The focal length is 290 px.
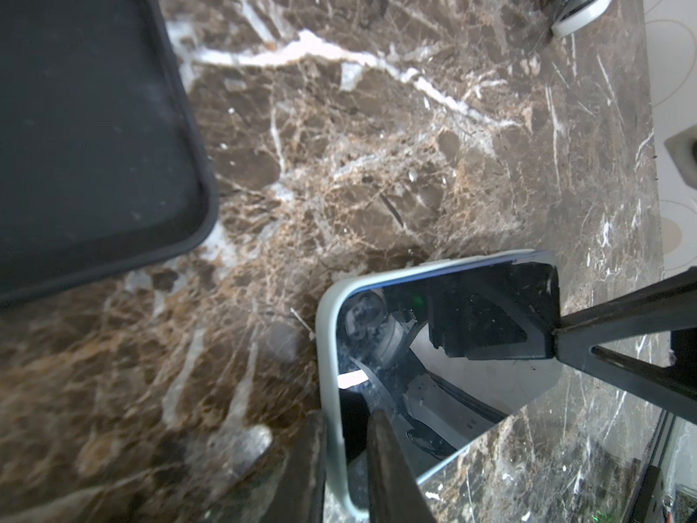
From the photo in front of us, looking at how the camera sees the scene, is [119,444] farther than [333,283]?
No

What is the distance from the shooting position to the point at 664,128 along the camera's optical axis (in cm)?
40.6

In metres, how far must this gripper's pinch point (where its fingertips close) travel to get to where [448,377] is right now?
0.048

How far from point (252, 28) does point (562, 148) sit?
0.222 metres

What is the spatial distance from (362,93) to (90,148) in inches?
3.38

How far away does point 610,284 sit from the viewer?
0.890 feet

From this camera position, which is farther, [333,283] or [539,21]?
[539,21]

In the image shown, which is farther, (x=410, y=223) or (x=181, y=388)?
(x=410, y=223)

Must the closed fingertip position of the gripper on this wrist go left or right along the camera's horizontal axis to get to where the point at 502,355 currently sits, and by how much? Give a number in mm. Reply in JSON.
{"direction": "right", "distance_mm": 74}

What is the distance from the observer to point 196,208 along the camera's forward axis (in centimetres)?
7.7

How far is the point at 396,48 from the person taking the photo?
12.1 centimetres

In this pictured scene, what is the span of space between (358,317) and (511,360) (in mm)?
95

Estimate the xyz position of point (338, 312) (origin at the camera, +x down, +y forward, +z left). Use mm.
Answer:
(15, 90, 3)

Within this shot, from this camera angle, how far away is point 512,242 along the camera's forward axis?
172 mm

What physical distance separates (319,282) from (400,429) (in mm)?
56

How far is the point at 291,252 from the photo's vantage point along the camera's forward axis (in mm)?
94

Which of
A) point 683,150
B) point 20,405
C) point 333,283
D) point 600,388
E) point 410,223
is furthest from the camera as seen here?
point 600,388

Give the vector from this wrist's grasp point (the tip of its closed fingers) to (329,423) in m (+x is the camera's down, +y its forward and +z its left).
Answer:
(-0.004, -0.003, 0.004)

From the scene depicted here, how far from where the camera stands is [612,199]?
0.275m

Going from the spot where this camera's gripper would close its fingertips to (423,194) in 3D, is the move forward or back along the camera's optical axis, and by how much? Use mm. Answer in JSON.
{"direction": "forward", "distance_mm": 35}

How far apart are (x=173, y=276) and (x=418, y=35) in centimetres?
13.3

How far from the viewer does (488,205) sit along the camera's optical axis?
0.159m

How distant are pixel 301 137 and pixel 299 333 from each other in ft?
0.197

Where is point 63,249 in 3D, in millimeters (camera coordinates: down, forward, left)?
(-2, 62, 61)

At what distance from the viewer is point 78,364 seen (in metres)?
0.065

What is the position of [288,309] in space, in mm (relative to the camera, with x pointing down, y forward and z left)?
(14, 93, 19)

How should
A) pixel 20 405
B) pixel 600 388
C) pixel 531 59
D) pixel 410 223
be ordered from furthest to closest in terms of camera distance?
pixel 600 388
pixel 531 59
pixel 410 223
pixel 20 405
